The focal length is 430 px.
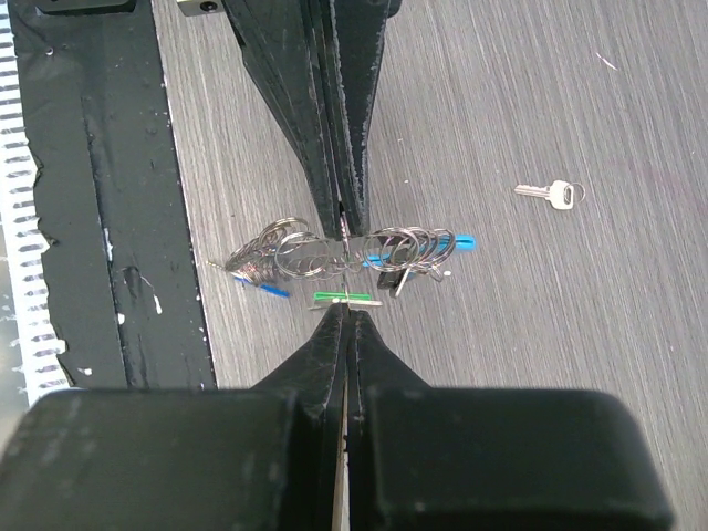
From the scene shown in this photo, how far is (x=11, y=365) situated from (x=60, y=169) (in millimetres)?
144

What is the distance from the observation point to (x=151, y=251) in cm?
32.0

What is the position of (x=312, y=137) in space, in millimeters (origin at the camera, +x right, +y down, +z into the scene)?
(-12, -37, 125)

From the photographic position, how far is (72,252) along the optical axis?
312 millimetres

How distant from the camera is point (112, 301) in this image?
31.2 cm

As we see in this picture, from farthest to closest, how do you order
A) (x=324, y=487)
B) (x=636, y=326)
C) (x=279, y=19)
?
(x=636, y=326), (x=279, y=19), (x=324, y=487)

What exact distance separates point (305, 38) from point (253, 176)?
0.766 ft

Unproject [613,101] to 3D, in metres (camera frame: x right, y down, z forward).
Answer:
(0.226, -0.144, 0.375)

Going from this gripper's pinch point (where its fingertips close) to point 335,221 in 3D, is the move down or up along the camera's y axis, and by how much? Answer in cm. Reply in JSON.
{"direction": "up", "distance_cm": 3.2}

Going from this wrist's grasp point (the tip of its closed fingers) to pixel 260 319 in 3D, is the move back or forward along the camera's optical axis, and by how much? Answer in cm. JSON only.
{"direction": "forward", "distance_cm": 17.6}

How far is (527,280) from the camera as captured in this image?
1.155 ft

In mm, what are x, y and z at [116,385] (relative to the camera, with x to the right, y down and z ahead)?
(-171, 86, 307)

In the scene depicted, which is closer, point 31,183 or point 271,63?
point 271,63

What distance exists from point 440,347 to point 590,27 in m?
0.312

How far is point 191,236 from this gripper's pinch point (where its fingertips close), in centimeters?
21.6

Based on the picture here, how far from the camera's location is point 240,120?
0.336m

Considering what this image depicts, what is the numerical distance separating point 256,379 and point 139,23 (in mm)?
289

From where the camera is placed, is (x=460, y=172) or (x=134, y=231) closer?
(x=134, y=231)

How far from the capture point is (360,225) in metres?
0.148

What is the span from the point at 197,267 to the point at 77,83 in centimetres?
16.6

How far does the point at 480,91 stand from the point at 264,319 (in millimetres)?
257

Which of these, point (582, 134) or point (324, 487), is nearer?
point (324, 487)

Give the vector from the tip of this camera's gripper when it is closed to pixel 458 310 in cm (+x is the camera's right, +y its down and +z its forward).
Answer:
(8.4, 1.8, 19.4)

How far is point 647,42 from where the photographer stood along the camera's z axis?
1.261 feet

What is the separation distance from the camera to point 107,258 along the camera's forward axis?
0.315 meters

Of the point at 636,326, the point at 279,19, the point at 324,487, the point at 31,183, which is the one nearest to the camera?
the point at 324,487

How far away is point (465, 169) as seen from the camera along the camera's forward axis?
0.354 metres
